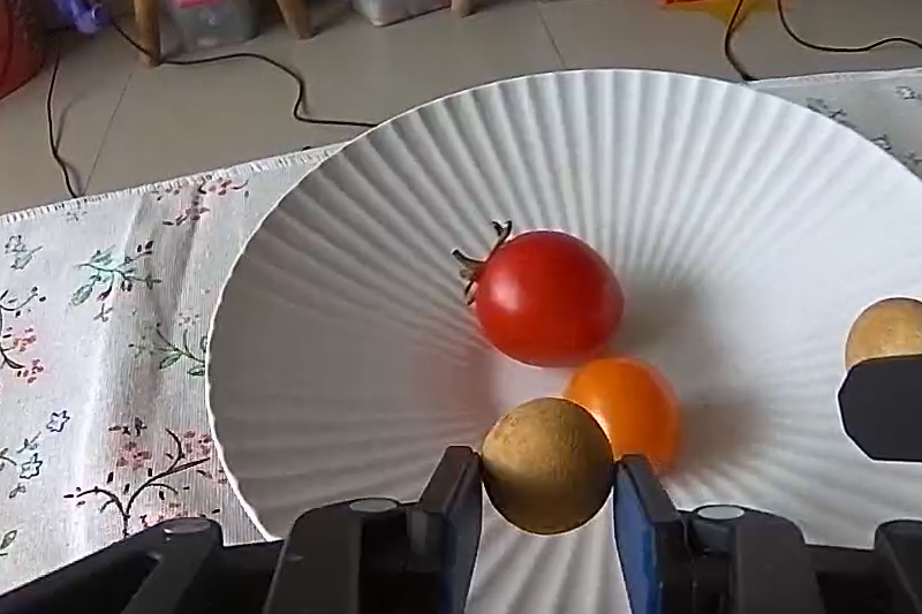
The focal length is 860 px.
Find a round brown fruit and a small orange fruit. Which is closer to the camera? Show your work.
Round brown fruit: at (546, 464), depth ≈ 14.3 cm
Small orange fruit: at (628, 403), depth ≈ 20.7 cm
Compare the depths: 14.3 < 20.7
Answer: round brown fruit
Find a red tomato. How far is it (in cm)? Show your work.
Position in the image: (548, 296)
Opposite edges: (478, 328), (603, 259)
Apparent span = √((603 − 478)² + (328 − 259)²) = 143 px
True span ≈ 4.0 cm
Depth = focal length × true span ÷ apparent span = 860 × 4.0 ÷ 143 = 24.1 cm
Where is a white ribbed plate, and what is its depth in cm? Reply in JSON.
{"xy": [340, 315], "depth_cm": 24.2}
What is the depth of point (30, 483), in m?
0.23
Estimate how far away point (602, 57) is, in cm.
106.8
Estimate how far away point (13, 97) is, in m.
1.07
